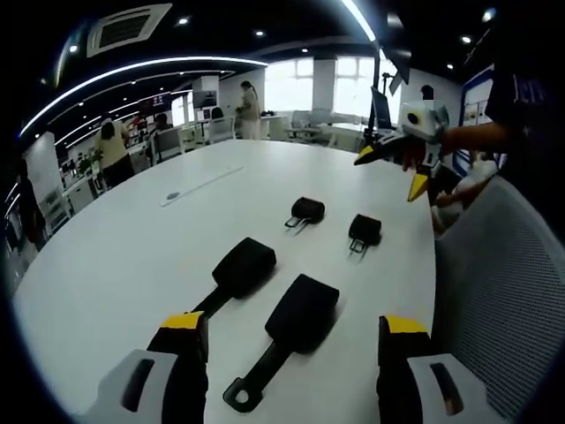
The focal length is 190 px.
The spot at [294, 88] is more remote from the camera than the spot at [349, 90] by 60 cm.
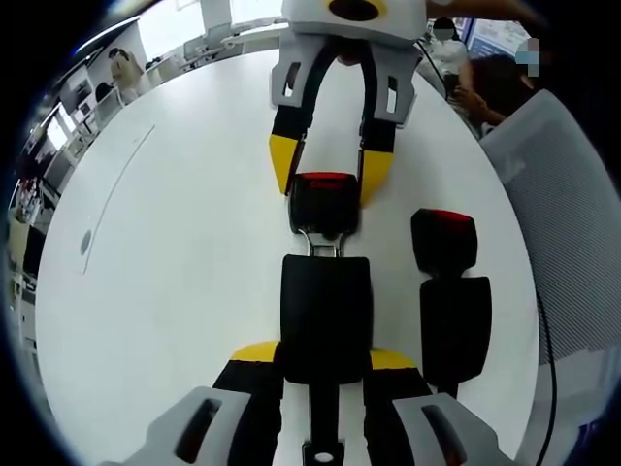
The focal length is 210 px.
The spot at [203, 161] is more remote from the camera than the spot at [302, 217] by 4 cm.
